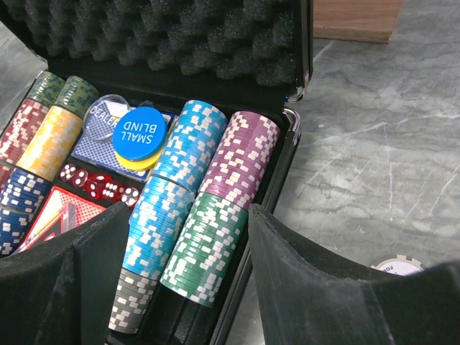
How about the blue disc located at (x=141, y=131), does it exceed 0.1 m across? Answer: No.
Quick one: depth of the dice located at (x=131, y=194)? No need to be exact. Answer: Approximately 0.26 m.
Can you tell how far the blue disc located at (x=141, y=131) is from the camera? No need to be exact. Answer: Approximately 0.26 m.
